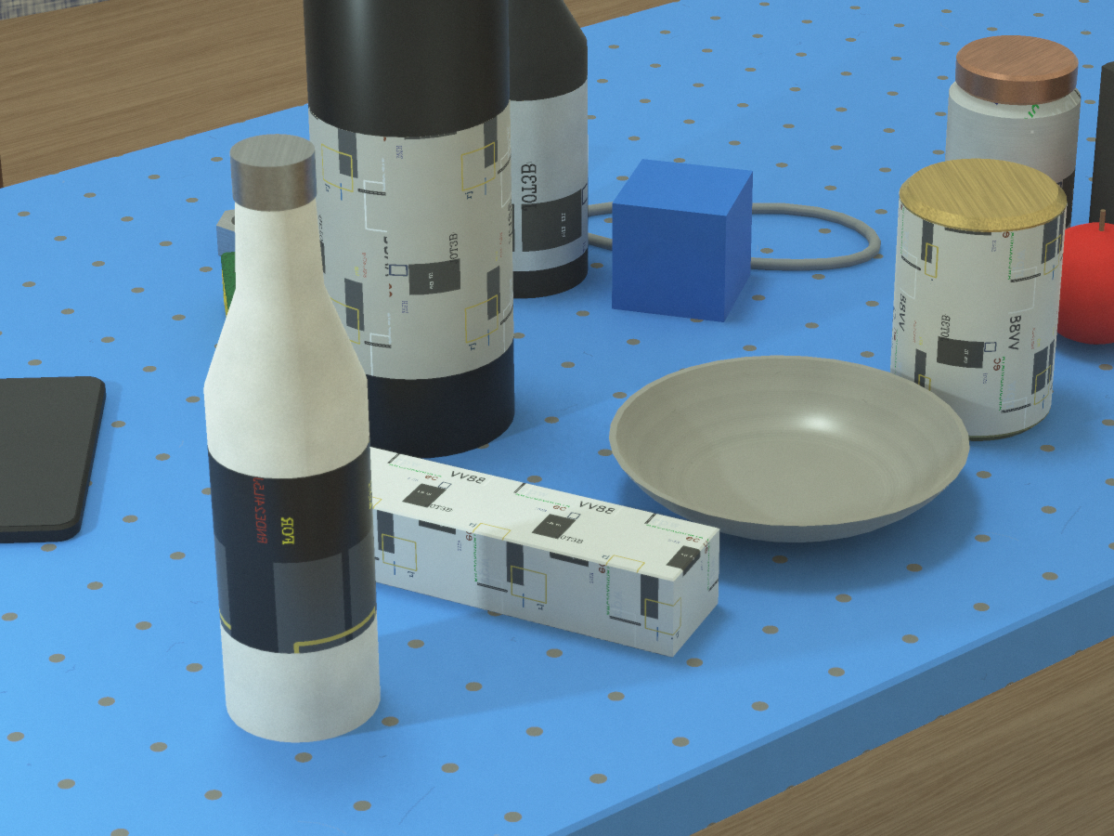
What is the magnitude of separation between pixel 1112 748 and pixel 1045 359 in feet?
3.54

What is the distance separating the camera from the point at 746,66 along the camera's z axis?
175.4 cm

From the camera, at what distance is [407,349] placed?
130.6 cm

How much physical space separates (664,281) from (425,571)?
284mm

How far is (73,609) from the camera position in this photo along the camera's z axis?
122.0cm

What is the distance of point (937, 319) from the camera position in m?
1.32

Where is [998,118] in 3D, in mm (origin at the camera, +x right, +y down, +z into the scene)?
(212, -144, 1428)

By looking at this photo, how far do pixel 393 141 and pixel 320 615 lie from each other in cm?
24.4

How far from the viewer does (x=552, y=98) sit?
4.697 ft

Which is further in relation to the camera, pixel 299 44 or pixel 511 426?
pixel 299 44

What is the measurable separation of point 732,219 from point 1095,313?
0.18 m

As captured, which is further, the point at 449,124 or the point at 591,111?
the point at 591,111

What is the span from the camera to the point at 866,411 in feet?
4.38

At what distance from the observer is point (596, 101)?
1.71 m

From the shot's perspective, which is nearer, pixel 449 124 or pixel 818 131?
pixel 449 124

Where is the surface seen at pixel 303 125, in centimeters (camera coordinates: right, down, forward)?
(-14.3, -16.5, 167.8)

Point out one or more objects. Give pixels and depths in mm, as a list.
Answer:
- bottle (290,469): 1078 mm
- can (979,291): 1303 mm

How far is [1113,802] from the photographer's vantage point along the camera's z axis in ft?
7.51
